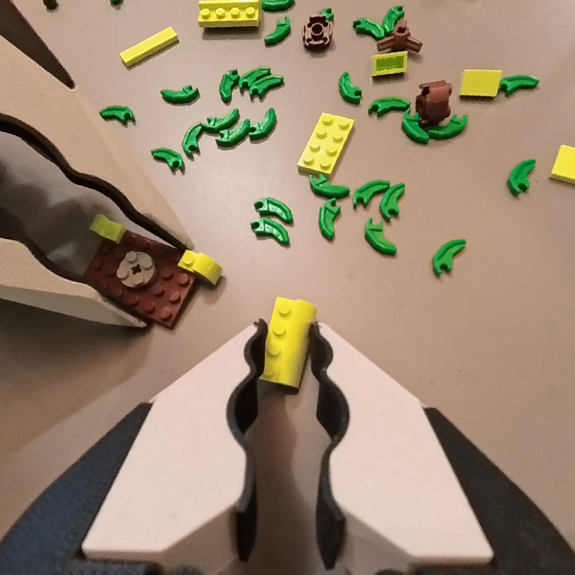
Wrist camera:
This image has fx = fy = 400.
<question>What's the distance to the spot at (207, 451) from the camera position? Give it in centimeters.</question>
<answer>7.7 cm</answer>
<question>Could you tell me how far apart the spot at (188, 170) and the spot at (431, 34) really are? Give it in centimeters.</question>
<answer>14.2 cm</answer>
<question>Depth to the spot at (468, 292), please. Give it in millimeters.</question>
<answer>162 mm</answer>
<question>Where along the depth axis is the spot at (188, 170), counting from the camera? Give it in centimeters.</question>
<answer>20.6 cm</answer>
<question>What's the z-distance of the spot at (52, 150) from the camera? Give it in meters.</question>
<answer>0.145 m</answer>
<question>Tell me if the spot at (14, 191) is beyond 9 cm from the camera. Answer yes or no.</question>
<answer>Yes</answer>
